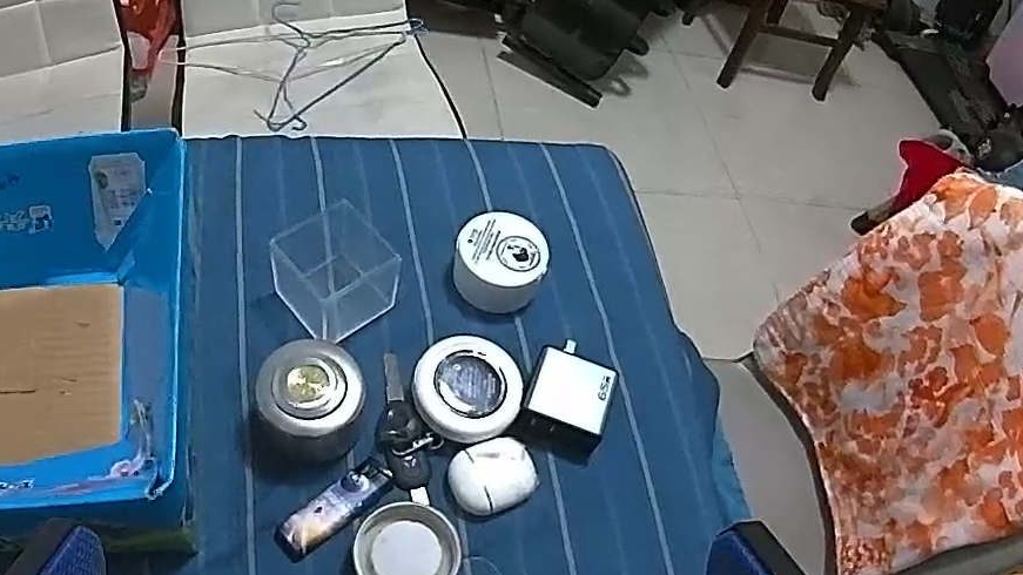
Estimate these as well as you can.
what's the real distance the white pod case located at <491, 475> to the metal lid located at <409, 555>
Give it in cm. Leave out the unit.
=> 7.4
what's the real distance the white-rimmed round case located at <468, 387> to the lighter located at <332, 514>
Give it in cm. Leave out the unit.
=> 12.1
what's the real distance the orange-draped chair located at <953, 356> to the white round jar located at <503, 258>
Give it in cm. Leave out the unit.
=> 51.8
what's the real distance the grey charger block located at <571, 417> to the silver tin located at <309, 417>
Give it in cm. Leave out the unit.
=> 17.1
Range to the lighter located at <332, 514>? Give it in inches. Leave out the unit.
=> 17.3
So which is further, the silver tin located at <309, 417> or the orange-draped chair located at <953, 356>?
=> orange-draped chair
